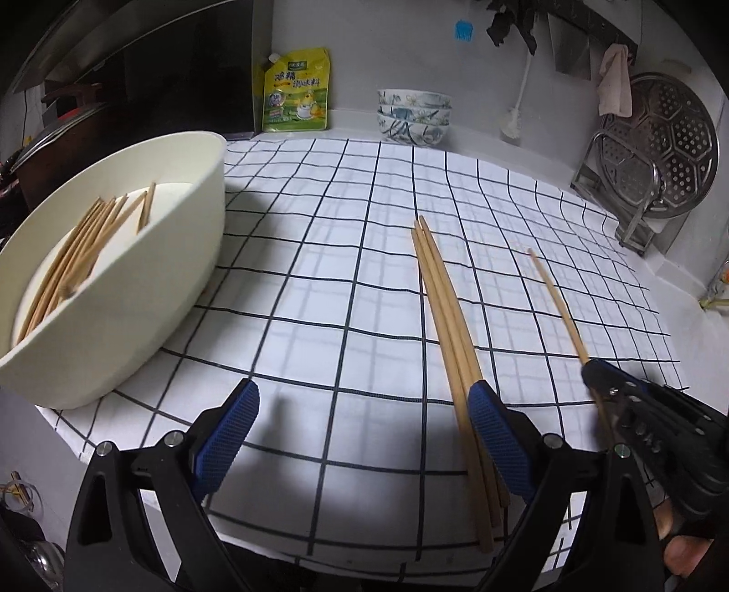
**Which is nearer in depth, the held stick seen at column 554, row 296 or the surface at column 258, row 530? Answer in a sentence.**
The surface at column 258, row 530 sits closer.

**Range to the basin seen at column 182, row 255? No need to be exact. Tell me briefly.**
12 cm.

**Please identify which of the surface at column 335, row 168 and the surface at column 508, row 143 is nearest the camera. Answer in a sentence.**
That's the surface at column 335, row 168.

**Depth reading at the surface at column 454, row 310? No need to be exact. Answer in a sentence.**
I'd say 18 cm.

